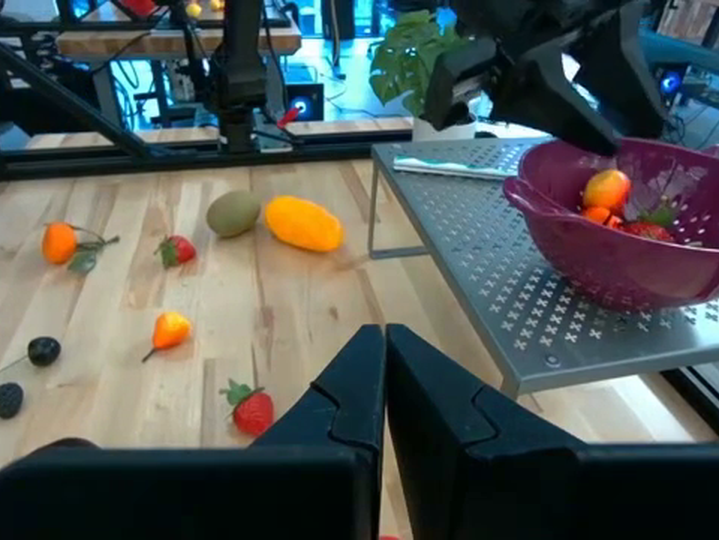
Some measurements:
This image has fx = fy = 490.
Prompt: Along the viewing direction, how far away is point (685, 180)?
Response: Approximately 327 millimetres.

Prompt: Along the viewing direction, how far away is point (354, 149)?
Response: Approximately 802 millimetres.

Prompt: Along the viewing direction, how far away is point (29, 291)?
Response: Approximately 500 millimetres.

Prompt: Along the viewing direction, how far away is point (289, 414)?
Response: Approximately 66 millimetres.

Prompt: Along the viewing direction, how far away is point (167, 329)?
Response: Approximately 437 millimetres.

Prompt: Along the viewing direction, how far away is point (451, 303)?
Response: Approximately 514 millimetres.

